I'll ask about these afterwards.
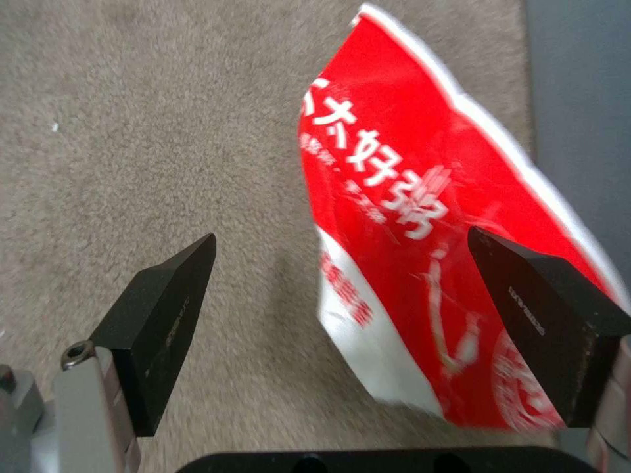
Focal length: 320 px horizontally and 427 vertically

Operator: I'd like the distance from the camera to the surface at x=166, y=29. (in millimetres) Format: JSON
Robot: {"result_mm": 204}
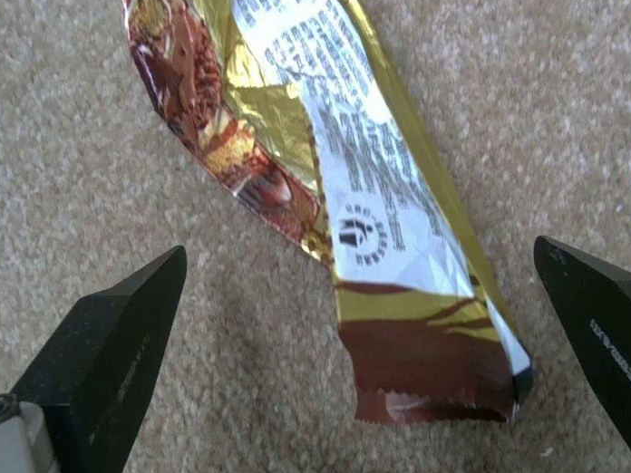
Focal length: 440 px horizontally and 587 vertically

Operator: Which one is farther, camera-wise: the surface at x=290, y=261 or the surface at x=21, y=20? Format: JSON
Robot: {"result": "surface at x=21, y=20"}
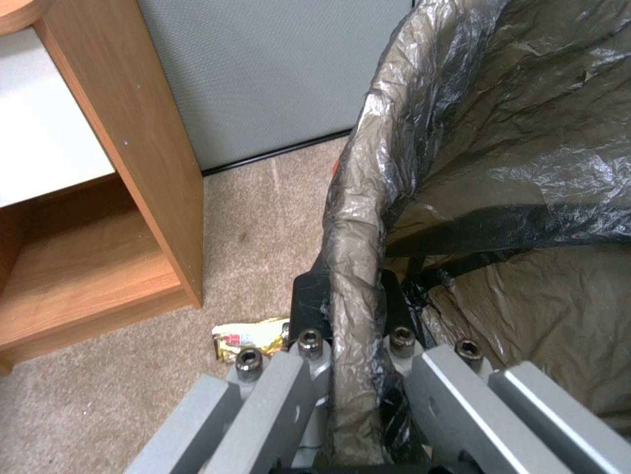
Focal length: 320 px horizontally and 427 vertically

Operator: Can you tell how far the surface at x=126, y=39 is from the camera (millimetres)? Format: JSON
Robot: {"result_mm": 529}
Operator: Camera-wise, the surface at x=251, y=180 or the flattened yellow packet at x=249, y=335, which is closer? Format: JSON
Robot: {"result": "flattened yellow packet at x=249, y=335"}
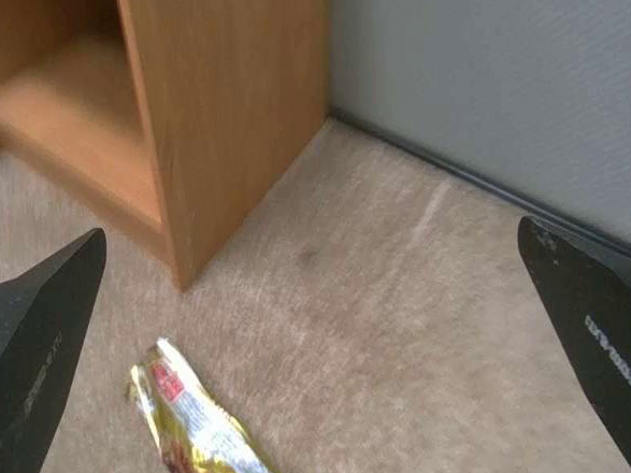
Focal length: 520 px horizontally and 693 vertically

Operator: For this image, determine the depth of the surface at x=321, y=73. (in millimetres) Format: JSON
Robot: {"result_mm": 761}
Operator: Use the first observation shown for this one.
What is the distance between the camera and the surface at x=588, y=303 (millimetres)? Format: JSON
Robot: {"result_mm": 83}
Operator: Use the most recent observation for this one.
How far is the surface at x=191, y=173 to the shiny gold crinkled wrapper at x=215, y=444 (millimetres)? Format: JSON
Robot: {"result_mm": 223}
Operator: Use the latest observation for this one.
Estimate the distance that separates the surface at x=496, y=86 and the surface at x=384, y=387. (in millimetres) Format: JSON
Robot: {"result_mm": 294}
